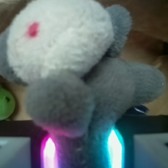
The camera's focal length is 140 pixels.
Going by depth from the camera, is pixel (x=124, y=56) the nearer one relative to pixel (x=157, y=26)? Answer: no
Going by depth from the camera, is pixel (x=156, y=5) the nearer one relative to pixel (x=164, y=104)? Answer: yes
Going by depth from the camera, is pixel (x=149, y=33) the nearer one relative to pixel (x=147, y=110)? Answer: yes
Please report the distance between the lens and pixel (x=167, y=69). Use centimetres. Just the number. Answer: 16.4
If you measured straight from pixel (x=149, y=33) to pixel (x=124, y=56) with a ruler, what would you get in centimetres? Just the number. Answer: 5.3
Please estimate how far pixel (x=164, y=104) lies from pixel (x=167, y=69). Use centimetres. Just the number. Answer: 4.1
